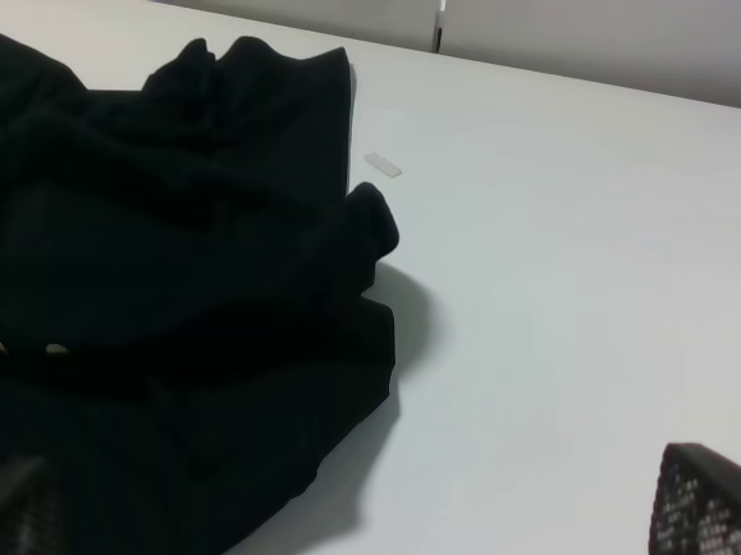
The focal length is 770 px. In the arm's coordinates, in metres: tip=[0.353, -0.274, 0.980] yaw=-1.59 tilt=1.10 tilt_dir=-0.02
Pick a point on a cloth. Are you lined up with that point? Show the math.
Cloth: at (168, 230)
Going straight down, the gripper lands: below the picture
Gap right in the picture ≈ -0.102 m
Gap up in the picture ≈ 0.289 m
Picture right, in the arm's axes = (cos(yaw), sin(yaw)) = (cos(-1.59), sin(-1.59)) = (-0.019, -1.000)
Picture up, in the arm's axes = (-sin(yaw), cos(yaw)) = (1.000, -0.019)
Move = gap right × picture right + gap up × picture up = -0.102 × (-0.019, -1.000) + 0.289 × (1.000, -0.019) = (0.291, 0.097) m
New position = tip + move = (0.353, -0.274) + (0.291, 0.097) = (0.644, -0.177) m
Distance to move = √(0.291² + 0.097²) = 0.307 m
Lined up (within 0.02 m)? 0.307 ≥ 0.02, so no
